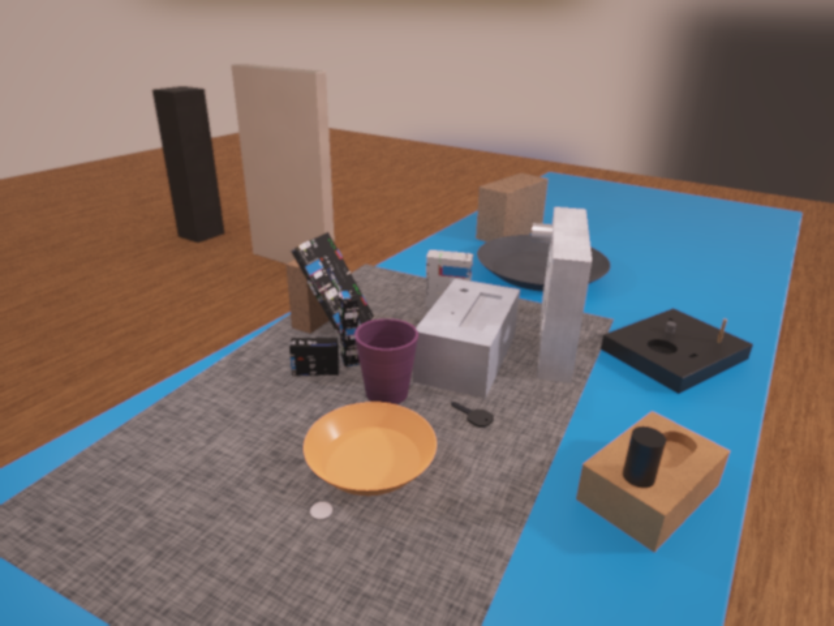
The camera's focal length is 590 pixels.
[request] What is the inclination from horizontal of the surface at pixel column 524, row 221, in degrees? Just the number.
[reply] 90
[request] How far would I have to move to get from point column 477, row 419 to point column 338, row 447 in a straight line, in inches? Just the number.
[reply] 6.3
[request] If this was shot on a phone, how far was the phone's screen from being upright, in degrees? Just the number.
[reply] 28
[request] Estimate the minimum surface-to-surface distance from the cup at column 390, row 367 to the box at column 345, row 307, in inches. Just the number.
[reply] 1.4
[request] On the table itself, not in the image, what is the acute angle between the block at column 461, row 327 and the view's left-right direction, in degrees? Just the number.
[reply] 69
